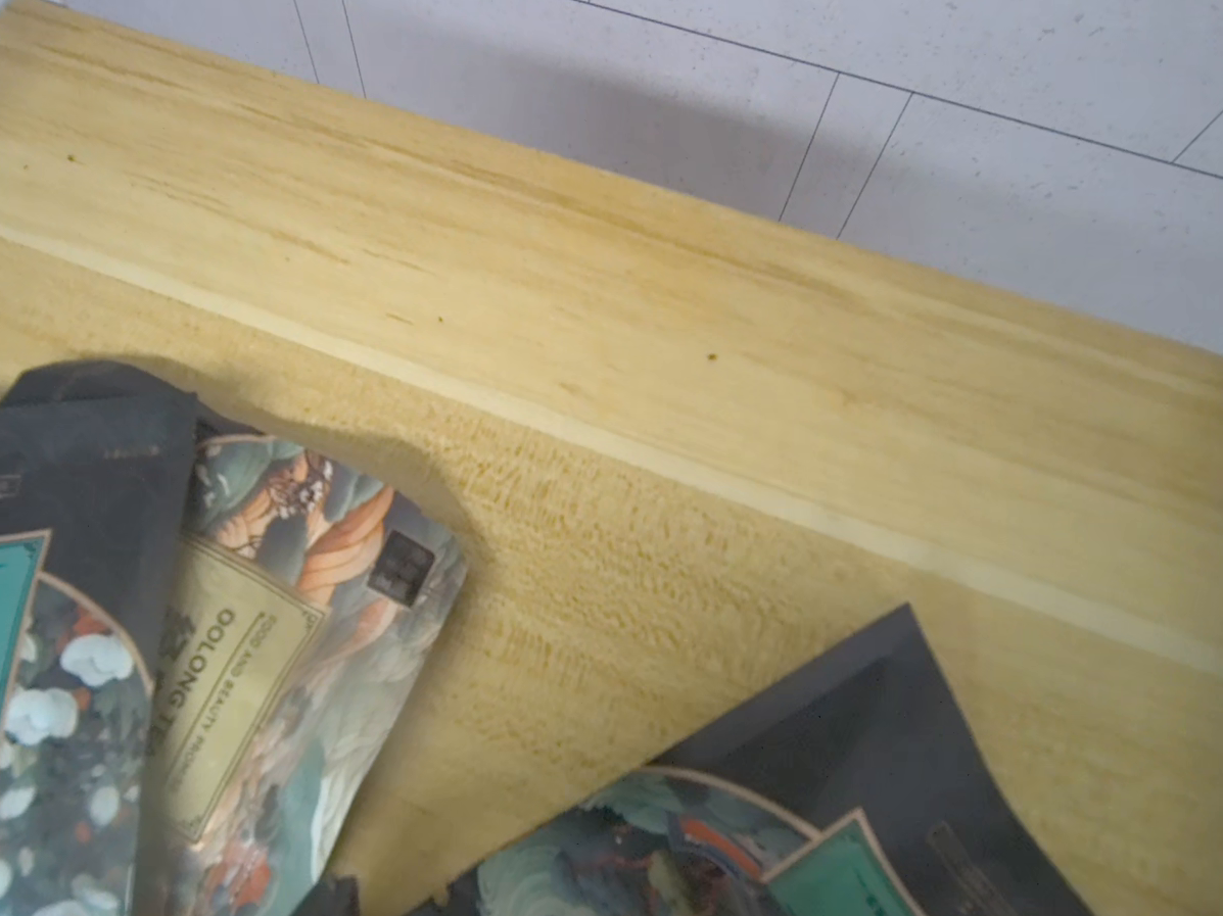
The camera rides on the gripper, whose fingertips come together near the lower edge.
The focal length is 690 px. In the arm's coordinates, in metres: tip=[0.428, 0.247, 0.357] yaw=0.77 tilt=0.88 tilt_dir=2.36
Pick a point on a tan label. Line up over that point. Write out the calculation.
Tan label: pixel (241, 624)
Spot straight below the gripper: (539, 911)
Gap right in the picture: about -0.047 m
Gap up in the picture: about 0.037 m
Picture right, in the arm's axes = (cos(yaw), sin(yaw)) = (cos(0.77), sin(0.77)) = (0.718, 0.696)
Picture up, in the arm's axes = (-sin(yaw), cos(yaw)) = (-0.696, 0.718)
Move = gap right * picture right + gap up * picture up = -0.047 * (0.718, 0.696) + 0.037 * (-0.696, 0.718) = (-0.059, -0.006) m
Target = tip + move = (0.428, 0.247) + (-0.059, -0.006) = (0.369, 0.241) m
Length of the move = sqrt((-0.059)^2 + (-0.006)^2) = 0.059 m
Already lined up (within 0.02 m)? 0.059 >= 0.02, so no
